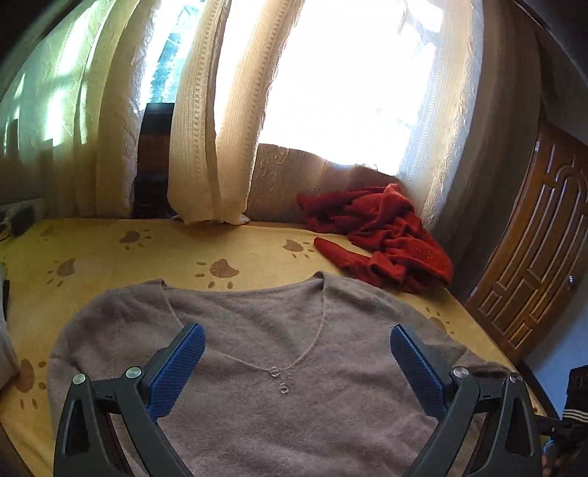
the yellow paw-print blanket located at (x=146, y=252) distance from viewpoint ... 29.3cm
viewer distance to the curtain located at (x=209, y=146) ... 26.9cm
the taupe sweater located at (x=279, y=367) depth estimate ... 20.0cm
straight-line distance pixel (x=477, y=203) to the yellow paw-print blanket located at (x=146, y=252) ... 91.5cm
